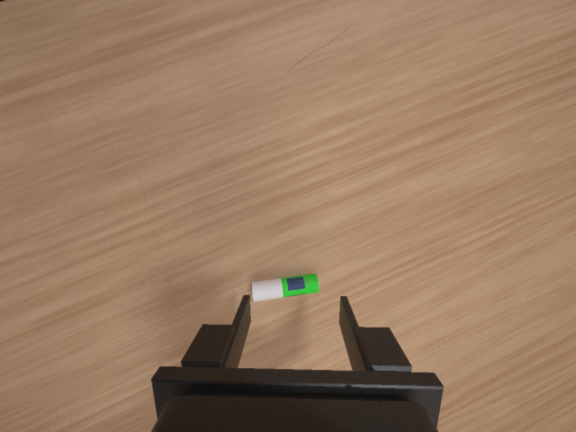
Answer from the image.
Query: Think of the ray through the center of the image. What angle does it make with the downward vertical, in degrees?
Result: about 14 degrees
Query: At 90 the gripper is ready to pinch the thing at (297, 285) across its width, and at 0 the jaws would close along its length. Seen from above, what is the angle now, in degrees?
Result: about 3 degrees
